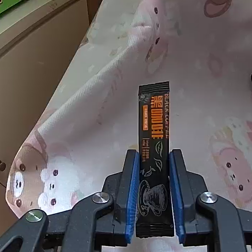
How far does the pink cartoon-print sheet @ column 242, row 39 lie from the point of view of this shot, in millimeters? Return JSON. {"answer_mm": 203}
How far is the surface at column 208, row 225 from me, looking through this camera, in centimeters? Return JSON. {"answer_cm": 7.1}
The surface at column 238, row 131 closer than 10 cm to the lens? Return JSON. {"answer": false}
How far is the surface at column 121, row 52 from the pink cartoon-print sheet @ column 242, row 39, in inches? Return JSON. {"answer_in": 5.6}
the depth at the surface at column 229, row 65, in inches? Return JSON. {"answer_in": 8.5}
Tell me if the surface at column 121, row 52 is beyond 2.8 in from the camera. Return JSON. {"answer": true}
